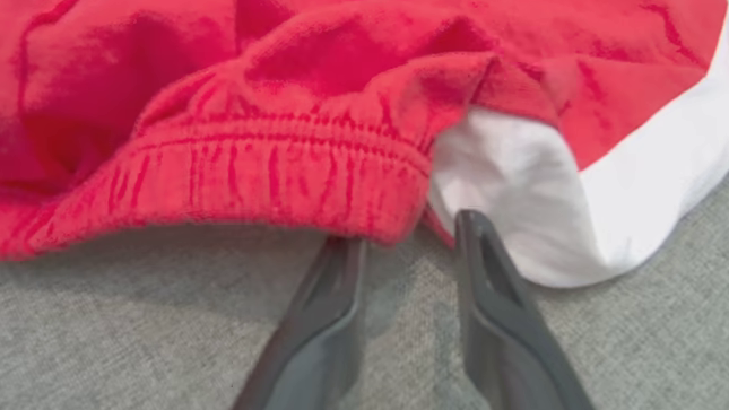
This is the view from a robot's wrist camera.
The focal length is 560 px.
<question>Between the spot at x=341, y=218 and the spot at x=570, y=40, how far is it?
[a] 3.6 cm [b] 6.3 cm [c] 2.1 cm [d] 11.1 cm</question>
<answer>[d]</answer>
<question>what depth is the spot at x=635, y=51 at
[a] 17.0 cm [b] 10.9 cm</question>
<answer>[a]</answer>
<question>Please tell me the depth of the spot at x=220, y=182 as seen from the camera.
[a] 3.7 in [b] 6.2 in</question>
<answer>[a]</answer>
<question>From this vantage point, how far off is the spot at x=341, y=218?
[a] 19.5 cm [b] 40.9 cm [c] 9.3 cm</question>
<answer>[c]</answer>
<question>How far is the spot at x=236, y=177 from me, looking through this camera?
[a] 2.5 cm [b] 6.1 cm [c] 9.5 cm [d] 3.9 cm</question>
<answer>[c]</answer>
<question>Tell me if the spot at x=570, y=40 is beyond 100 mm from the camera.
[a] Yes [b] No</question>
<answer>[a]</answer>
